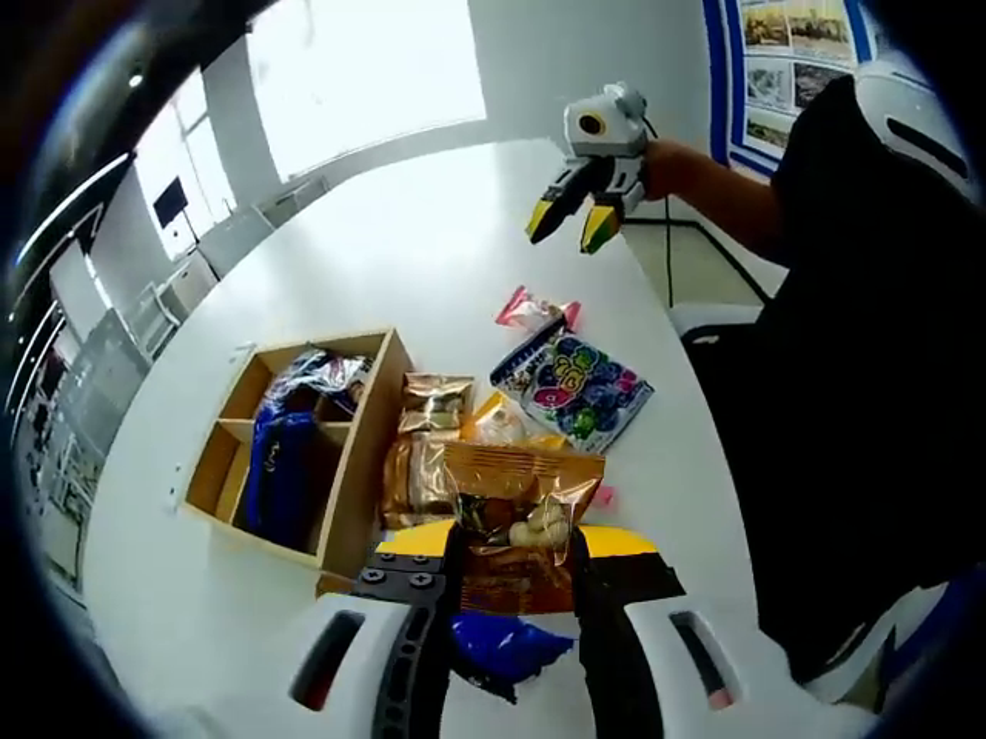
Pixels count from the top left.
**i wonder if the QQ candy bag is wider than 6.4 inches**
No

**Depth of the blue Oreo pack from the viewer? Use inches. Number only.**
4.3

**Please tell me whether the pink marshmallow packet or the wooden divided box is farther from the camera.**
pink marshmallow packet

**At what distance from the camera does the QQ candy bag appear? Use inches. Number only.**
9.6

